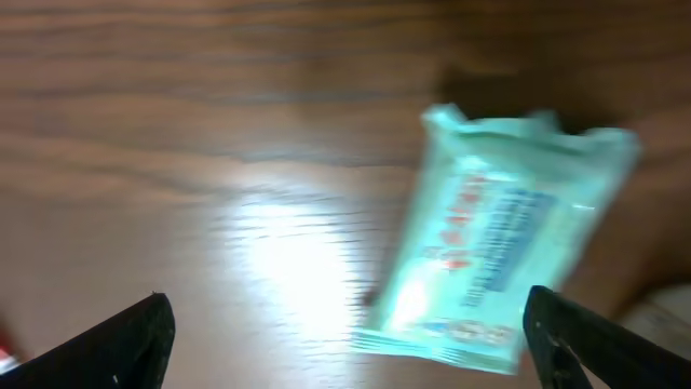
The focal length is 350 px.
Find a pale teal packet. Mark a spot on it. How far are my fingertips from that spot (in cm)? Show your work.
Where the fingertips would meet: pixel (341, 321), depth ≈ 9.5 cm
Pale teal packet: pixel (519, 183), depth ≈ 13.7 cm
Ahead = object depth - fingertip depth = 13.7 - 9.5 = 4.2 cm
Right of the fingertips ≈ 7.0 cm
Down from the fingertips ≈ -3.9 cm
Distance = √(ahead² + right² + down²) = √(4.2² + 7.0² + (-3.9)²) = 9.0 cm
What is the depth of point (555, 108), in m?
0.15
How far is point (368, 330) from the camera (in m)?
0.19
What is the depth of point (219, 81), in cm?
14.9
